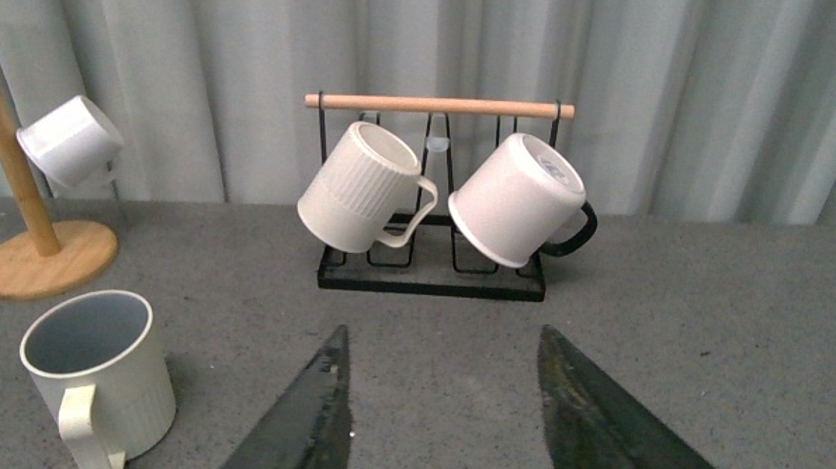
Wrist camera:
<question>How far apart are the jaw tips and the cup at (128,410)?</question>
<answer>Around 339 millimeters, I'd say.</answer>
